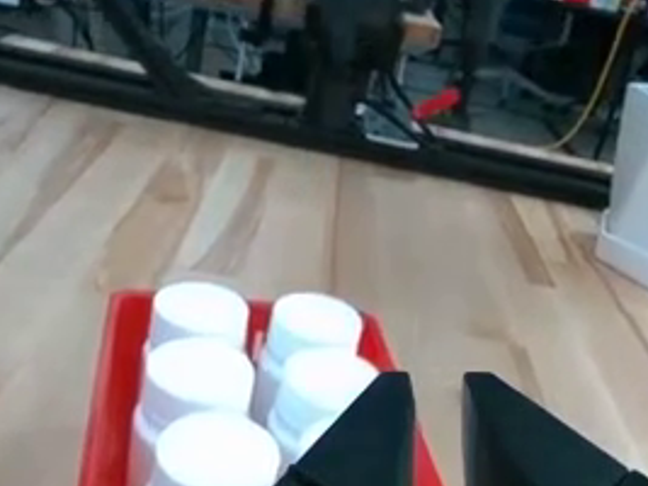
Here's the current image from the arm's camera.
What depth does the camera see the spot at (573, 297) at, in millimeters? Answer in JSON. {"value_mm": 565}
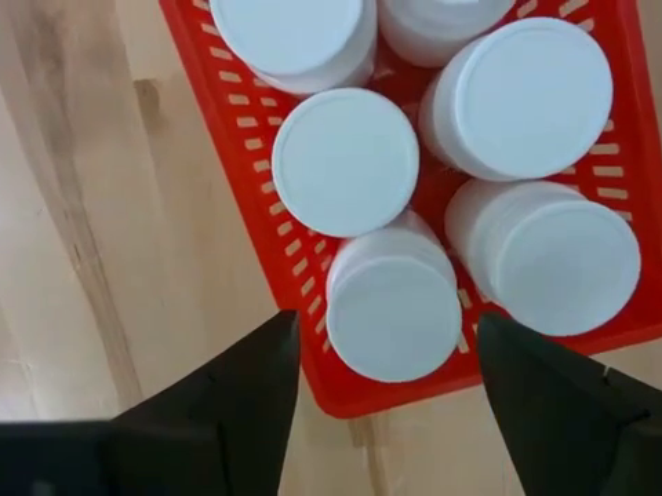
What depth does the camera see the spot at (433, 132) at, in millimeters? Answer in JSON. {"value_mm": 129}
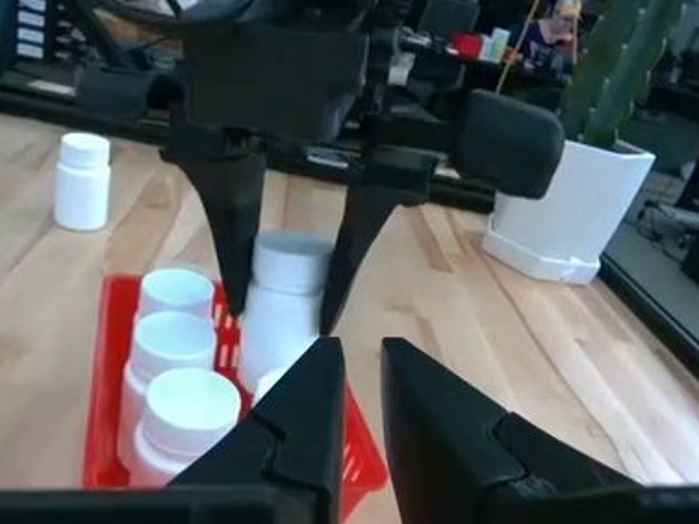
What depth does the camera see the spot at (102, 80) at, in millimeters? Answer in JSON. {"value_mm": 232}
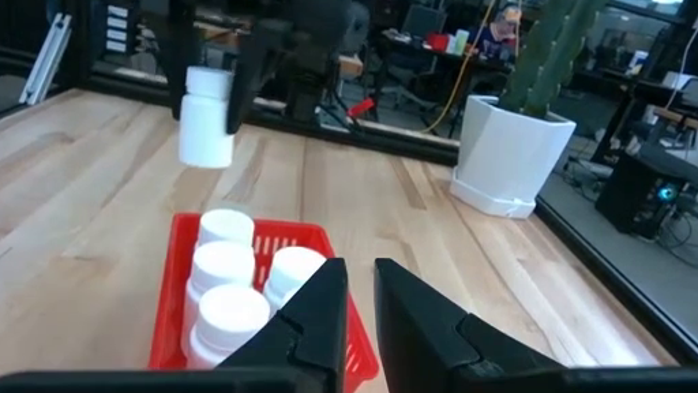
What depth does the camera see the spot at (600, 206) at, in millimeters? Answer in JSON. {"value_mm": 3354}
